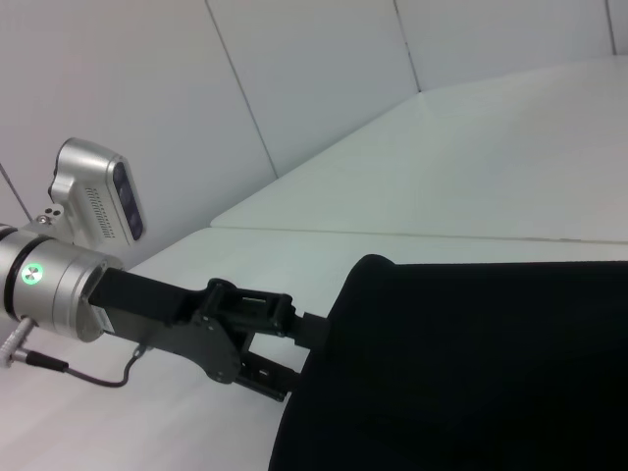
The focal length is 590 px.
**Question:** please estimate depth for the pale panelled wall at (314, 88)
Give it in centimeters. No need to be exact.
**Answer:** Depth: 111 centimetres.

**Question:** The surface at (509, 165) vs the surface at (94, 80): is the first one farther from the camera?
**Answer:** no

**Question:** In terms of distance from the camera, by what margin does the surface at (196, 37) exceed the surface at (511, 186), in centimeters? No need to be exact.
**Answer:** Looks like 33 centimetres.

